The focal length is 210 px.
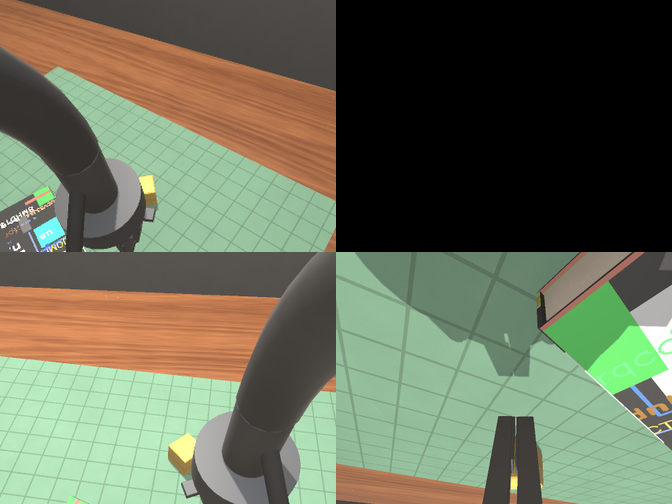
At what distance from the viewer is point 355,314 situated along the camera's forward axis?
0.338 ft

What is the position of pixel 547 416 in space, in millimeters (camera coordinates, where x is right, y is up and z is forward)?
(34, -30, 154)

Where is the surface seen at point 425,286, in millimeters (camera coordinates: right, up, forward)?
(-32, 37, 90)

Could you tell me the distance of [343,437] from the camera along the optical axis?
0.207m

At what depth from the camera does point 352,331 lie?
0.111 metres

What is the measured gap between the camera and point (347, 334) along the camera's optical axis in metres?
0.113

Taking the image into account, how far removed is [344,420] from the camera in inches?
7.14

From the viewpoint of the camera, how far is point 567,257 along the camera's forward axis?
0.075 metres

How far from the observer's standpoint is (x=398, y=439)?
20.2cm

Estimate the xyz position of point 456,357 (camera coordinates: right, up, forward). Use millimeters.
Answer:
(-25, 11, 117)

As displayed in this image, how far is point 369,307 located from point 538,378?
0.091 metres

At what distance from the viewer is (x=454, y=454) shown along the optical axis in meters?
0.220

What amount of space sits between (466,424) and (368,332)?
94 mm

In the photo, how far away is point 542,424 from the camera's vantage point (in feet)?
0.535
